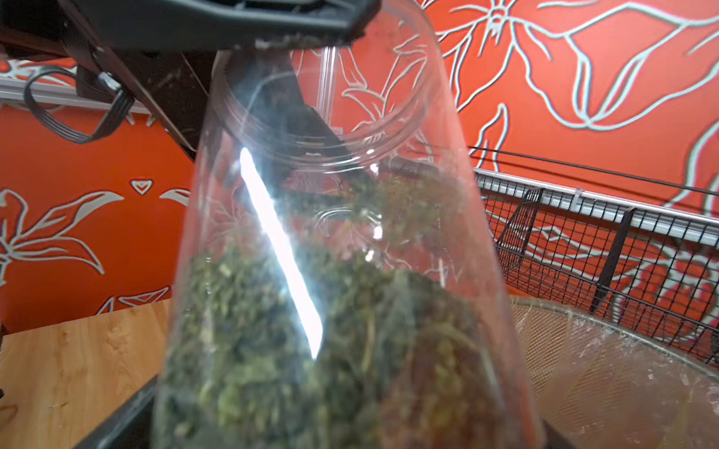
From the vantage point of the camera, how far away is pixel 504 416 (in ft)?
0.230

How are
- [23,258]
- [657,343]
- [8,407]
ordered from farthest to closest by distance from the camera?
[23,258]
[8,407]
[657,343]

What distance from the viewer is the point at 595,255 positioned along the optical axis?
51.9 cm

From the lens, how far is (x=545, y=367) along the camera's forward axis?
0.405 metres

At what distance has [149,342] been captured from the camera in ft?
1.872

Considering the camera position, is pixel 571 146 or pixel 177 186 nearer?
pixel 571 146

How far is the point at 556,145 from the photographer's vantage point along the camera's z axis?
53.4 cm

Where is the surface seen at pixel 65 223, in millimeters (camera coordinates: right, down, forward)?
(-605, -2, 554)

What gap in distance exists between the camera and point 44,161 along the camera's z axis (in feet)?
1.657

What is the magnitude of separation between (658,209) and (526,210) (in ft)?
0.518

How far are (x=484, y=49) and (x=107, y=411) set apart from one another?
0.859 metres

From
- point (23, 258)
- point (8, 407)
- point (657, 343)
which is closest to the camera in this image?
point (657, 343)

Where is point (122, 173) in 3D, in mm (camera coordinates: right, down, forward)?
(-517, -103, 599)

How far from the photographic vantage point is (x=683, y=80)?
17.10 inches

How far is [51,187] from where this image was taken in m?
0.524

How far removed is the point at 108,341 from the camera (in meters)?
0.547

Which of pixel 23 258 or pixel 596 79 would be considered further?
pixel 23 258

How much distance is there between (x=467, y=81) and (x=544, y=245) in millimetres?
318

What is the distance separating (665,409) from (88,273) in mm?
938

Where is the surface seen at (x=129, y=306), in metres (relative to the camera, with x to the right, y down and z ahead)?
(-0.567, 0.187, 0.690)

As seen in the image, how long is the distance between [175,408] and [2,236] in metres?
0.768

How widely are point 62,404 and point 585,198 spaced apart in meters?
0.842

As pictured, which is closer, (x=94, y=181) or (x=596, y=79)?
(x=596, y=79)
